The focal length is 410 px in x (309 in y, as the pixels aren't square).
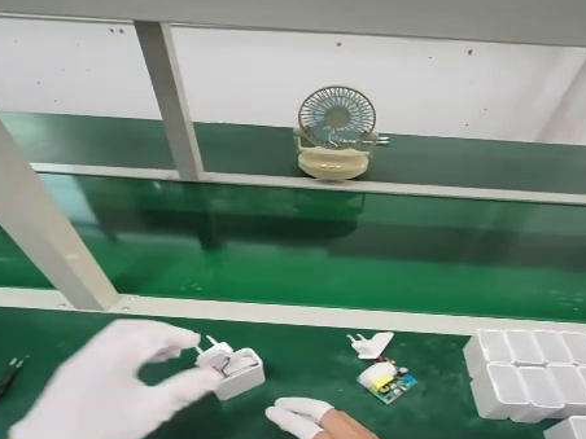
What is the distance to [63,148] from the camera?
1.51 metres

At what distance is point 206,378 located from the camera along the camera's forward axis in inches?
10.33

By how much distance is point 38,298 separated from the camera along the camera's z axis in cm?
54.7

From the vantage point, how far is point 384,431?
36.3cm

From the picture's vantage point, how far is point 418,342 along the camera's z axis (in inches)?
18.98

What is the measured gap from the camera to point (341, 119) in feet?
2.78

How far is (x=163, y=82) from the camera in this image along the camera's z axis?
0.74 meters

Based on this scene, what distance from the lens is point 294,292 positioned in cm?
170.7

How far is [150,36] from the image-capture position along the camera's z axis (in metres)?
0.70
